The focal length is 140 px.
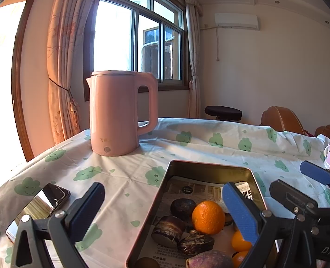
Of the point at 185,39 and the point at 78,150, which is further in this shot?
the point at 185,39

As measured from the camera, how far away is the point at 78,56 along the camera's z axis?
74.3 centimetres

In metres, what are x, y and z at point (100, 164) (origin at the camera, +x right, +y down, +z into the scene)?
(-0.151, 0.069, 0.302)

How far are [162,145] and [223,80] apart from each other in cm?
236.1

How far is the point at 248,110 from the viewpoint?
7.134 feet

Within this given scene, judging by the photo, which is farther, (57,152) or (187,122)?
(187,122)

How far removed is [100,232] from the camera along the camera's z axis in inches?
5.57

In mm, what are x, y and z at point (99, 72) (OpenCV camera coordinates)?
(-153, -148, 288)

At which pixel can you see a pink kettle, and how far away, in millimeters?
(118, 113), 327 millimeters

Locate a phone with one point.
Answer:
[38,207]

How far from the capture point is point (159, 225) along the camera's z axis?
0.135m

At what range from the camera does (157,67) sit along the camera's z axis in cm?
174.7

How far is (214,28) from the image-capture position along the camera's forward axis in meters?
1.990

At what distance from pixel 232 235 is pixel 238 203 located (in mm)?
117

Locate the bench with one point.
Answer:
(129,169)

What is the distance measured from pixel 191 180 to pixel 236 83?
2.455 m

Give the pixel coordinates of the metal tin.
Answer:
(162,193)

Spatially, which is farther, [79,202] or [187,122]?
[187,122]

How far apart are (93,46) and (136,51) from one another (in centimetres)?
54.3

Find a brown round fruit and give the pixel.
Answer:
(147,266)

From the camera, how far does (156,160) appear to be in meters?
0.327

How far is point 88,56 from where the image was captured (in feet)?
2.761
